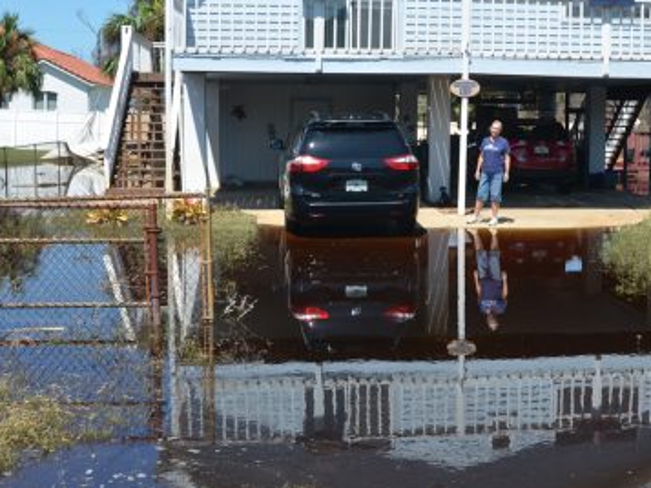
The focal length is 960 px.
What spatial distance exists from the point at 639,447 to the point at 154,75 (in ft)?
55.9

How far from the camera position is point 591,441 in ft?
18.7

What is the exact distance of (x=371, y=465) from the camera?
539 centimetres

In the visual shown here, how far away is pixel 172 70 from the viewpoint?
1683cm

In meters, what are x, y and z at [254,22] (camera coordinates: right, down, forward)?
(-1.21, -3.79, 16.42)

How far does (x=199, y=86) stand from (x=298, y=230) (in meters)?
5.30

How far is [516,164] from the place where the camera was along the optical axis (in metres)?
20.5

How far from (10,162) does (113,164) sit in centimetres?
1732

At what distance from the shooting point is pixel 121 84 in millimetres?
19079

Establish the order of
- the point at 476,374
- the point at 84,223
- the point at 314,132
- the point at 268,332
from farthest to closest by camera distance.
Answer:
the point at 84,223 > the point at 314,132 > the point at 268,332 > the point at 476,374

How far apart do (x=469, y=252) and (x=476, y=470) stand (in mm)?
7916

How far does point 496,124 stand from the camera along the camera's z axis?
583 inches

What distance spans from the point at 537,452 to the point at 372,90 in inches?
687

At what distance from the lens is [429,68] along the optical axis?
1618cm

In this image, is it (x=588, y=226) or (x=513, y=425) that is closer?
(x=513, y=425)

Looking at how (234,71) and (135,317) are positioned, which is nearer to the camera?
(135,317)

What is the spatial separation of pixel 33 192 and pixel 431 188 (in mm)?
9201

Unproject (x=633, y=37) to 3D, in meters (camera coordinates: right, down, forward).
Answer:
(5.49, -3.69, 16.65)

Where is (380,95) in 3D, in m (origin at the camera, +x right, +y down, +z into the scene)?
(1.28, -3.49, 22.39)

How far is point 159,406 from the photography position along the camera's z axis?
251 inches

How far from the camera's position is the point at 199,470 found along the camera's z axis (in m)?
5.31

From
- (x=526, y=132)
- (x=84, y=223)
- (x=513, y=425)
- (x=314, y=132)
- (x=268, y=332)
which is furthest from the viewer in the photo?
(x=526, y=132)

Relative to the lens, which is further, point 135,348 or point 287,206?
point 287,206
